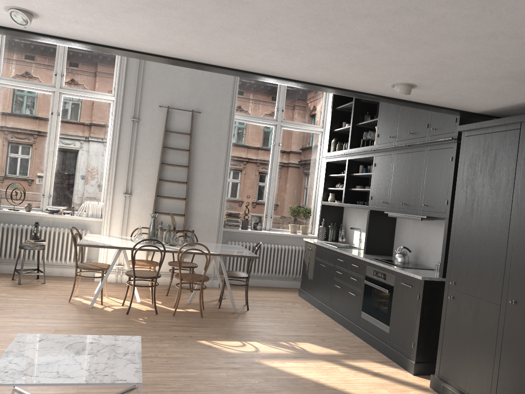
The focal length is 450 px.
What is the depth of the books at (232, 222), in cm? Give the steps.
Edges: (224, 222), (240, 222)
Physical span ≈ 28.3 cm
Span in pixels = 240 − 224 = 16 px
Depth = focal length × physical span ÷ span in pixels = 450 × 28.3 ÷ 16 = 795.9 cm
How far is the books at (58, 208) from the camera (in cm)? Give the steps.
Edges: (46, 207), (67, 208)
Physical span ≈ 32.2 cm
Span in pixels = √((67 − 46)² + (208 − 207)²) = 21 px
Depth = focal length × physical span ÷ span in pixels = 450 × 32.2 ÷ 21 = 690.0 cm
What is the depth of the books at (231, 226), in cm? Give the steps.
Edges: (223, 226), (240, 226)
Physical span ≈ 27.8 cm
Span in pixels = 240 − 223 = 17 px
Depth = focal length × physical span ÷ span in pixels = 450 × 27.8 ÷ 17 = 735.9 cm
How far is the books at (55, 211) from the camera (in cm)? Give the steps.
Edges: (45, 210), (62, 211)
Physical span ≈ 26.8 cm
Span in pixels = √((62 − 45)² + (211 − 210)²) = 17 px
Depth = focal length × physical span ÷ span in pixels = 450 × 26.8 ÷ 17 = 709.4 cm
